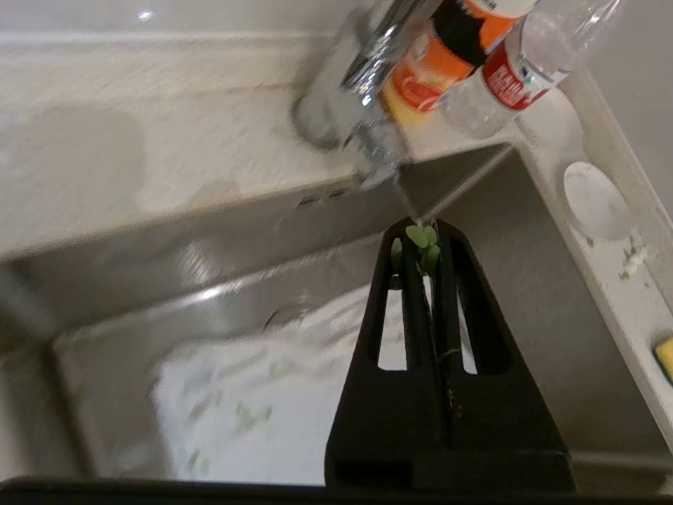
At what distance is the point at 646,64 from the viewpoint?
0.468 metres

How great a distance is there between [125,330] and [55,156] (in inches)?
8.06

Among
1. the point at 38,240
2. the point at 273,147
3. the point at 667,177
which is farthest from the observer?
the point at 667,177

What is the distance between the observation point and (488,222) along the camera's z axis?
0.578 m

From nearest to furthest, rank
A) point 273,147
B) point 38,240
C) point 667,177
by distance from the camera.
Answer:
point 38,240 < point 273,147 < point 667,177

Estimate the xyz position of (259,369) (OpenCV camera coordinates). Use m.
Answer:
(-0.079, 0.123, 0.487)

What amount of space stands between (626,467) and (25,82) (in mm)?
650

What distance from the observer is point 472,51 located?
1.103 feet

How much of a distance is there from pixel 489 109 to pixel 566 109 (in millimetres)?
187

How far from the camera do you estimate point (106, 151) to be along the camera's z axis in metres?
0.311

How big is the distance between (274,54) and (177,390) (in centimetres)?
31.9

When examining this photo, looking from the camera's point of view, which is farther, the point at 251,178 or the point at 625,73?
the point at 625,73

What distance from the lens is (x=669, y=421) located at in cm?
44.5

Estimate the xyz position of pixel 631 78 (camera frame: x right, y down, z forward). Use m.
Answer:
(0.338, -0.201, 0.485)

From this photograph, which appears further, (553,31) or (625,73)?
(625,73)

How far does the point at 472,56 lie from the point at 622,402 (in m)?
0.416

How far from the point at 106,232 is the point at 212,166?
0.275 ft

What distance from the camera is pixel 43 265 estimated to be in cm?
29.9

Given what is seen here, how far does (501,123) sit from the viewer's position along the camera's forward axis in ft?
1.423

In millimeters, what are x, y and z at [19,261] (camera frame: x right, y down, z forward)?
(-184, 6, 283)

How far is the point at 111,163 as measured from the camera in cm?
31.0

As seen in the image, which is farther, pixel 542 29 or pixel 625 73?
pixel 625 73

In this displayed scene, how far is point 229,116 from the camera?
0.355m
